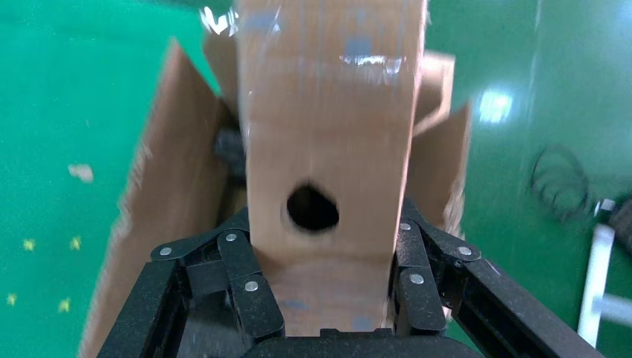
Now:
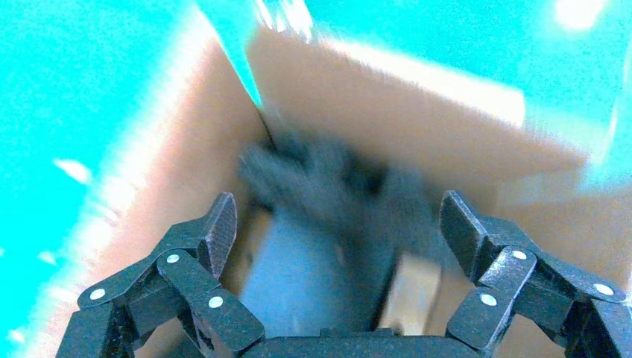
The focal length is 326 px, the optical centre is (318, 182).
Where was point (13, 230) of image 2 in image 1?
[30, 222]
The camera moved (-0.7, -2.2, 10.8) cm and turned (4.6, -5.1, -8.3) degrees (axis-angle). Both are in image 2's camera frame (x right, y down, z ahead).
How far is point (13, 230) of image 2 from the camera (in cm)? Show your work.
Same point in image 1: (30, 222)
Lens distortion: small
Corrected for the turn = (30, 222) rotated by (-4.6, 5.1, 8.3) degrees = (72, 207)
Shift in x = 72 - 13 = 59 px
Pixels from centre = 72 - 318 = -246 px
Depth = (focal length * move right - pixels from centre * move ahead) / shift = (326 * (-0.7) - (-246) * 10.8) / 59 = (-228.2 - (-2656.8)) / 59 = 2428.6 / 59 = 41.2 cm
